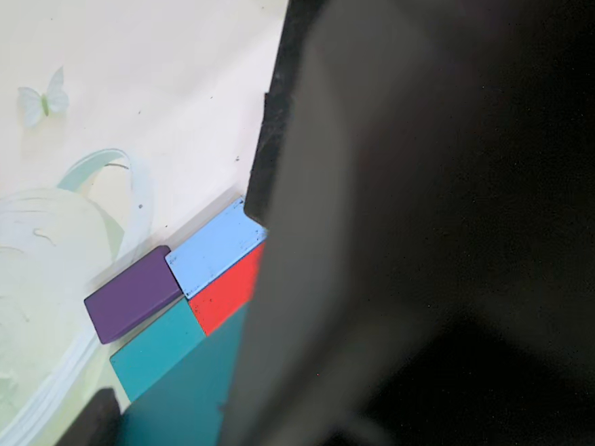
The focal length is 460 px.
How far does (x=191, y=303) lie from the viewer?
0.918ft

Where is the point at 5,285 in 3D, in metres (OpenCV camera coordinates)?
(-0.208, 0.040, 0.321)

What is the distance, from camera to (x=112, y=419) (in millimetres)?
91

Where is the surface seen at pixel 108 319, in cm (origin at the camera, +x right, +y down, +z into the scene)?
(-11.9, 5.5, 28.9)

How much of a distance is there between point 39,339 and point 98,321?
0.058 metres

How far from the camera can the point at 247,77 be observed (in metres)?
0.294

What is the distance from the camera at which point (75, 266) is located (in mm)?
311

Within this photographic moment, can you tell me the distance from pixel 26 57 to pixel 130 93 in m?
0.097

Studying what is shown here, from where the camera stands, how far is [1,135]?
0.327 m

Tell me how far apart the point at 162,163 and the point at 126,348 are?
0.111 m

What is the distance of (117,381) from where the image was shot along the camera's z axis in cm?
30.3

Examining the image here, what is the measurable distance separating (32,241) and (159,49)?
157mm

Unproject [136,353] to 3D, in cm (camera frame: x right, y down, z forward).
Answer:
(-9.9, 7.2, 28.5)

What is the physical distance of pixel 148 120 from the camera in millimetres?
305

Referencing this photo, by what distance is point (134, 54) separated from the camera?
30.9 centimetres

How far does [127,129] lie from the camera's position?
1.011ft

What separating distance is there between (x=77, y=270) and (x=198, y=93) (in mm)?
140
